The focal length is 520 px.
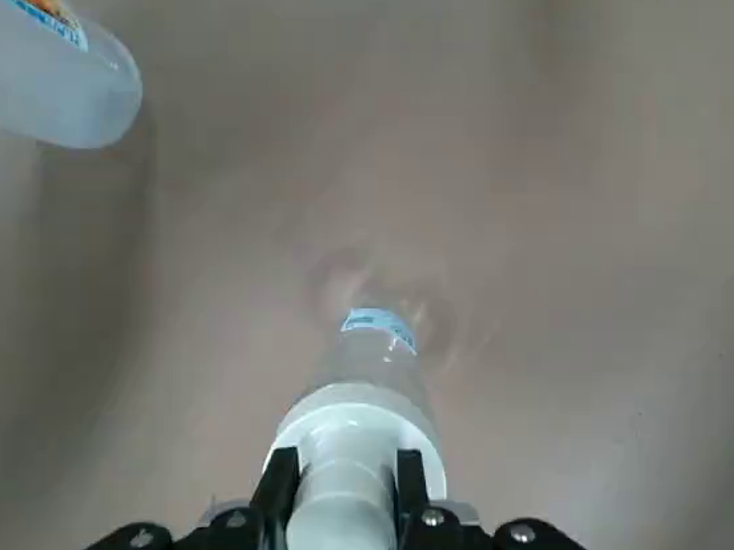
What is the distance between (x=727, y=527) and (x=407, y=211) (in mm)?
381

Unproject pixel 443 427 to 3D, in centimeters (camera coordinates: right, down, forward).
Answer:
(6.3, 12.5, 41.9)

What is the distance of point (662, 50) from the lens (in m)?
0.40

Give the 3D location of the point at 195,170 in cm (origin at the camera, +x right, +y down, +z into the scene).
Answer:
(-13.4, -8.2, 40.8)

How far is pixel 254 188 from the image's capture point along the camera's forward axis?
0.41 meters

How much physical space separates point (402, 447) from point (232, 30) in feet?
1.18

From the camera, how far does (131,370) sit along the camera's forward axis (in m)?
0.42

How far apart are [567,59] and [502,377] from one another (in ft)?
0.84

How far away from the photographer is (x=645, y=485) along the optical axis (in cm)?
42.0

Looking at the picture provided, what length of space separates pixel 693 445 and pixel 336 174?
1.209ft

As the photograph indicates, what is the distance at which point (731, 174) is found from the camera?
1.320 ft

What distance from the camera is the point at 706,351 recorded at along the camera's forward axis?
0.41 meters

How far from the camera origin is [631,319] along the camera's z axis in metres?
0.41

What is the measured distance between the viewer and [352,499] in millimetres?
129

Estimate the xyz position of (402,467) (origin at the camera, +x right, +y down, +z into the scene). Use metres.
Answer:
(0.009, 0.050, 0.133)

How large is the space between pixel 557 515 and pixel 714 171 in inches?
12.13

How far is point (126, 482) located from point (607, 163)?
46.9 centimetres

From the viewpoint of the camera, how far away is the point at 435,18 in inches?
15.69
